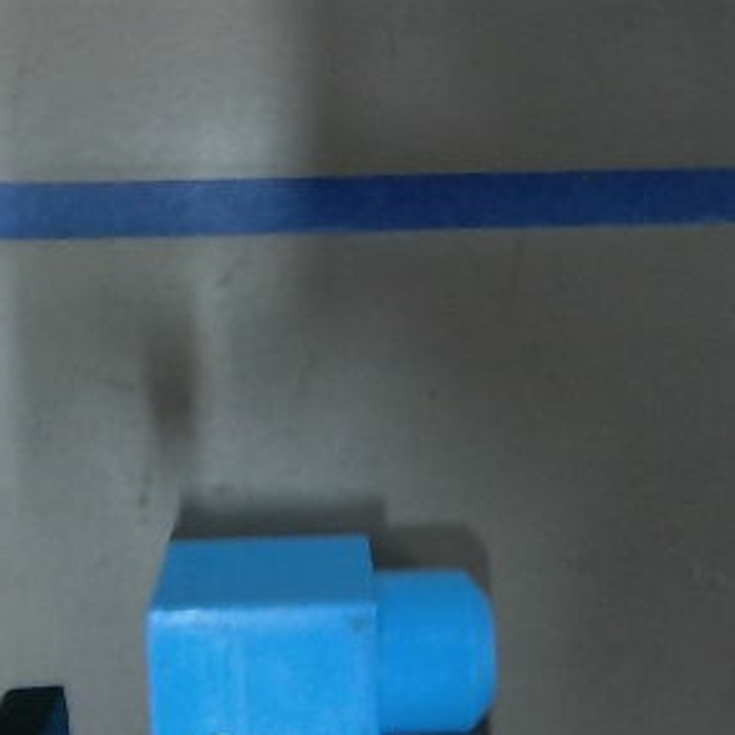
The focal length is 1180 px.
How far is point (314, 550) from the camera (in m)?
0.212
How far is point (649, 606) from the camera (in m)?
0.223
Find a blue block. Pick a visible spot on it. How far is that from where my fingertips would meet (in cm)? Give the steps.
Where the fingertips would meet: at (436, 705), depth ≈ 16.0 cm
Blue block: at (296, 657), depth ≈ 19.1 cm
Ahead = object depth − fingertip depth = 19.1 − 16.0 = 3.1 cm
Right of the fingertips ≈ -2.0 cm
Down from the fingertips ≈ 0.3 cm
Distance = √(ahead² + right² + down²) = √(3.1² + (-2.0)² + 0.3²) = 3.7 cm
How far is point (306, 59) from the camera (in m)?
0.206
